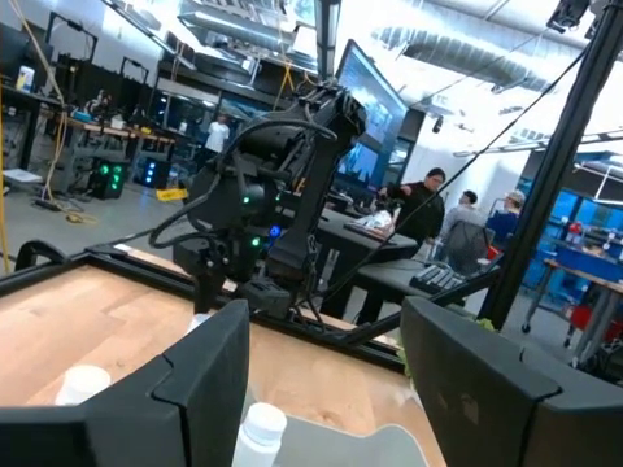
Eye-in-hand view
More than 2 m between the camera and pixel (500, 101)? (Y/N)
Y
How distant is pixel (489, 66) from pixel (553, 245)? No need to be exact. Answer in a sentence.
Taking depth into account, pixel (553, 245) and pixel (489, 66) are 2.0 m apart.
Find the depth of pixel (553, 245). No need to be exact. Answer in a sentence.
The range from the camera to pixel (553, 245) is 4.7 m.
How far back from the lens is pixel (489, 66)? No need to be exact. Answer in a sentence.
Pixel (489, 66) lies at roughly 4.2 m from the camera.
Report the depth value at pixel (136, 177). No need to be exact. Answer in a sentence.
From where the picture was taken, pixel (136, 177) is about 5.4 m away.
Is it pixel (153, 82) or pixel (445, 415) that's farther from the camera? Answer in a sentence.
Of pixel (153, 82) and pixel (445, 415), the camera is farther from pixel (153, 82).
